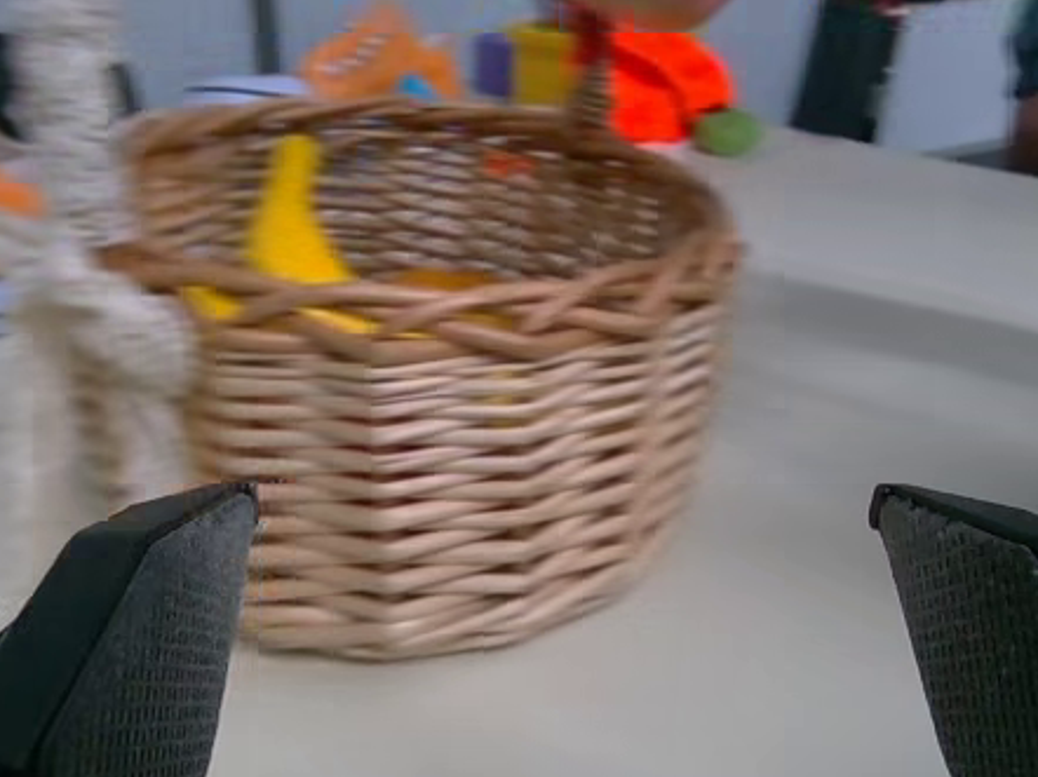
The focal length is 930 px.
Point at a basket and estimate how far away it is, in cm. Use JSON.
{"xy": [475, 463], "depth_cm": 21.2}
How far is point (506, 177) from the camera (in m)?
0.35
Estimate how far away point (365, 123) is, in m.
0.34
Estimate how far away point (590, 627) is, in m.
0.25
